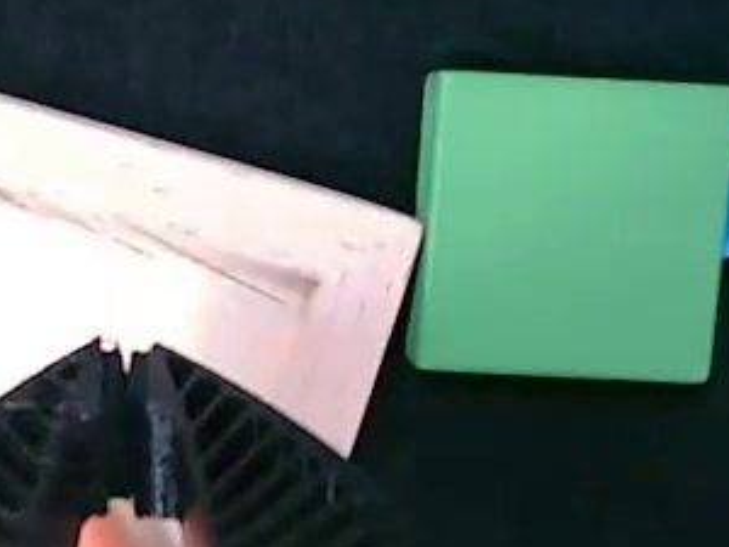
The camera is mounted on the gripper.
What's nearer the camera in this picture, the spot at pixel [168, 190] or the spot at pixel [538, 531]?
The spot at pixel [168, 190]

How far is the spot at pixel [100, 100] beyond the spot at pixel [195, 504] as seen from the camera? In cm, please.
About 2.6 centimetres

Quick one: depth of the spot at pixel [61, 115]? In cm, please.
About 12.7 centimetres

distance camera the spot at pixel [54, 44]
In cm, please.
About 13.0 centimetres

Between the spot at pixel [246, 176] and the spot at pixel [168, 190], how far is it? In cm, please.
About 0.9 centimetres

